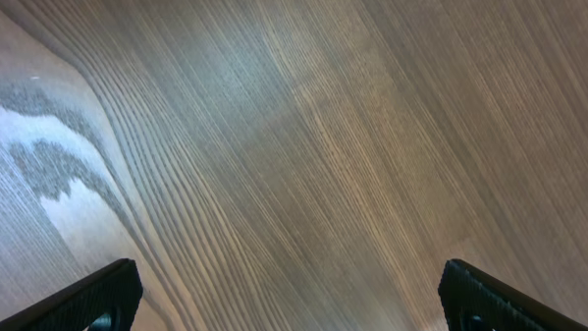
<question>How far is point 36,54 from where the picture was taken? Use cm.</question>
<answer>29.8 cm</answer>
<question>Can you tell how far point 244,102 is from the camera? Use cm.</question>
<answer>31.9 cm</answer>
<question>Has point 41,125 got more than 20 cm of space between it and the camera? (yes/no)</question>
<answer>Yes</answer>
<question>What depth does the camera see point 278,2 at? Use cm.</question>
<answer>31.6 cm</answer>
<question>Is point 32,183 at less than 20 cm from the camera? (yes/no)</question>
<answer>No</answer>
